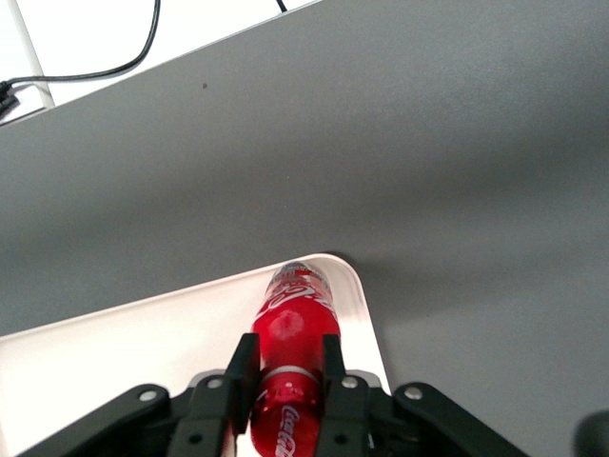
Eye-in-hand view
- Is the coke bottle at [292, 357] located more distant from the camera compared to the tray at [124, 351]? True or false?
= false
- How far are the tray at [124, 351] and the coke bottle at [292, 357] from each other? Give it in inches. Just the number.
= 9.8
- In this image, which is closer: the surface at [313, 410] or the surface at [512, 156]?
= surface at [313, 410]
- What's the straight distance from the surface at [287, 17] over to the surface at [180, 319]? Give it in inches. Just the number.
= 10.9
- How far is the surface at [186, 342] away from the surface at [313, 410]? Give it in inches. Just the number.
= 9.0
